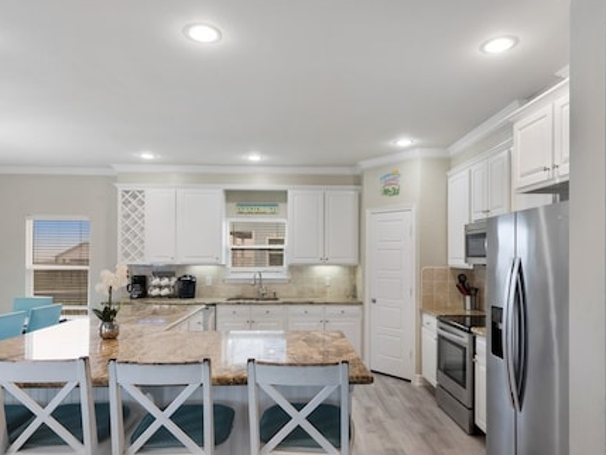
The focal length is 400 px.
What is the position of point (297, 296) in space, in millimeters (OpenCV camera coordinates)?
(-84, 989, 5676)

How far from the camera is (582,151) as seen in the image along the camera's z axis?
179 centimetres

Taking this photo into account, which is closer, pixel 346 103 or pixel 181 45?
pixel 181 45

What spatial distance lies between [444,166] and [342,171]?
1.44m

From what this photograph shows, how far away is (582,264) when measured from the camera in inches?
69.8

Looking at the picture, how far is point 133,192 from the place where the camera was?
547 centimetres

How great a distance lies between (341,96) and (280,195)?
108 inches

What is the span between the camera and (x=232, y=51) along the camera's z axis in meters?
2.46

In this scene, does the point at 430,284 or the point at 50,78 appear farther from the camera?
the point at 430,284

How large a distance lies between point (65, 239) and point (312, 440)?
18.0ft

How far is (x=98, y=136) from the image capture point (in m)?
4.19

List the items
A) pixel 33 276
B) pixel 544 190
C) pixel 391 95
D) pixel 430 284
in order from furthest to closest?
1. pixel 33 276
2. pixel 430 284
3. pixel 391 95
4. pixel 544 190

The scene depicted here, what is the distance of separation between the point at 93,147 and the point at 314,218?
2802 millimetres

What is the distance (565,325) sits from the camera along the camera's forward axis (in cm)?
192

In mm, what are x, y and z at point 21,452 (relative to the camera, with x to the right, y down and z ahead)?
(-1130, 906, 1546)

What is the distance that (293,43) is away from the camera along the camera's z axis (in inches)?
93.3

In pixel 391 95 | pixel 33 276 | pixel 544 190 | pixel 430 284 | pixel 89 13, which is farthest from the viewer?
pixel 33 276

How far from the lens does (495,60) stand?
2.59m

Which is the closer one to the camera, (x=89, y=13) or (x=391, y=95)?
(x=89, y=13)

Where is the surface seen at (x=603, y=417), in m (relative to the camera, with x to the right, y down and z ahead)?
(1.22, 0.77, 1.60)

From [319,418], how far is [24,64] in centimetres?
281

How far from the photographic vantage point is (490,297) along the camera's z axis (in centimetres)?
262

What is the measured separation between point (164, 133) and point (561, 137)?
343 centimetres
